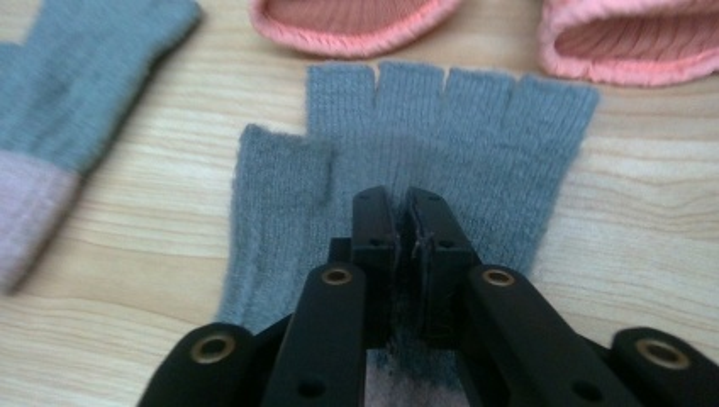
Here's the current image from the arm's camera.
Input: Would you say the point at (x=582, y=246) is behind the point at (x=129, y=195), depth-wise, from the camera's view? Yes or no?
Output: no
Input: Tell me how far into the scene the point at (x=119, y=262) sits, measured from the camera. Roughly is fine. Use a full sentence.
Output: In camera coordinates, the point at (x=119, y=262) has a depth of 14 cm.
Input: More than 20 cm between the camera and the point at (x=675, y=175)? Yes or no?
Output: no
Input: Between the point at (x=675, y=175) and the point at (x=545, y=263), how far is it? Roughly is fine. Use a full sentence.
Output: The distance of the point at (x=545, y=263) from the point at (x=675, y=175) is about 6 cm.
Input: If you measured from the camera, would the point at (x=85, y=238) or the point at (x=545, y=263) be closer? Use a full sentence.
Output: The point at (x=85, y=238) and the point at (x=545, y=263) differ in depth, and the closer of them is the point at (x=545, y=263).
